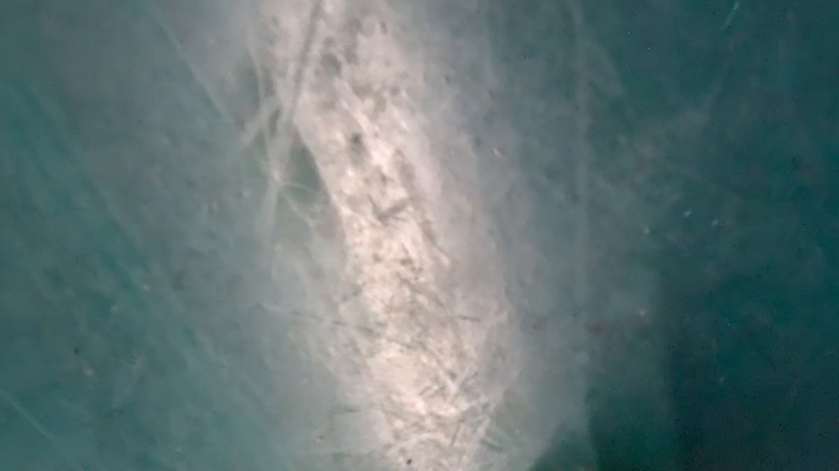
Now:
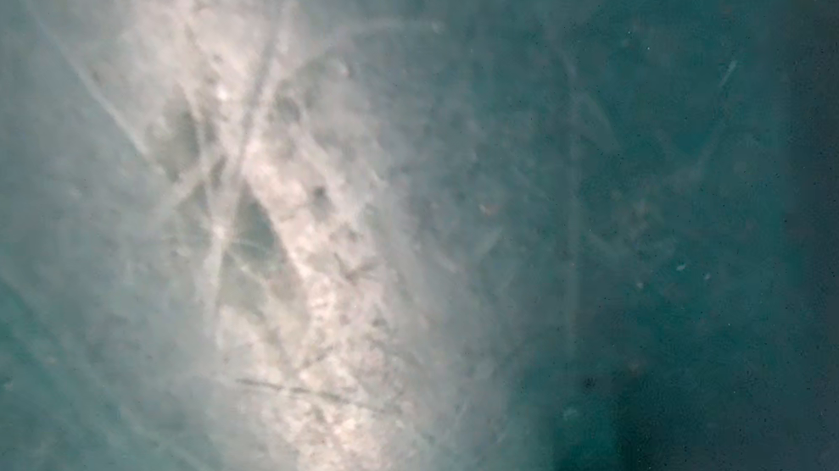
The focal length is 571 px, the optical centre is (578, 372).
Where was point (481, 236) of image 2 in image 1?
[496, 180]
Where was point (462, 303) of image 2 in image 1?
[479, 244]
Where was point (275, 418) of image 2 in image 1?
[318, 348]
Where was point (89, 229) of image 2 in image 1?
[175, 174]
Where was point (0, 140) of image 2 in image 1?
[113, 98]
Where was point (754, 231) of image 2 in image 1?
[763, 175]
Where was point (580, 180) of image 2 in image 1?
[588, 125]
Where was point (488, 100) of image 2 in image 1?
[502, 49]
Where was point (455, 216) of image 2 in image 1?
[473, 160]
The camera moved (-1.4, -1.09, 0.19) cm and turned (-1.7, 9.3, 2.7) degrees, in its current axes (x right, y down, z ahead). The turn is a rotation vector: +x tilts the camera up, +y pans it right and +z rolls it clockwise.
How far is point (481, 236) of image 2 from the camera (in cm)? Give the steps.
In image 1: (496, 180)
Lens distortion: small, but non-square pixels can throw off triangulation
Depth ≈ 8.2 cm
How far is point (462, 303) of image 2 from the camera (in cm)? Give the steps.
In image 1: (479, 244)
Lens distortion: small
Without the rotation = (479, 244) rotated by (1.7, -9.3, -2.7) degrees = (372, 227)
Disparity in x = 372 − 462 = -90 px
Pixels from centre = 372 − 578 = -206 px
Depth = (focal length × move right − pixels from centre × move ahead) ÷ disparity = (571 × (-1.4) − (-206) × 0.19) ÷ (-90) = (-799.4 − (-39.14)) ÷ (-90) = -760.26 ÷ (-90) = 8.4 cm
